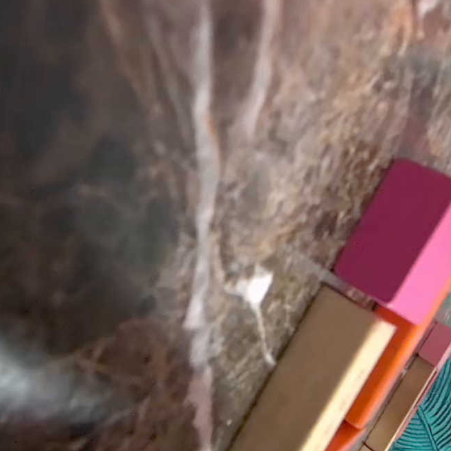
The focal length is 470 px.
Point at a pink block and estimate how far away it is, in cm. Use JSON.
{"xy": [400, 253], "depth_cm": 9.7}
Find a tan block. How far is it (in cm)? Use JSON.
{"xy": [341, 337], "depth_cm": 9.9}
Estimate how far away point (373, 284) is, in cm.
9.8
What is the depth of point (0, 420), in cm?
4.8
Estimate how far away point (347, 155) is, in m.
0.08
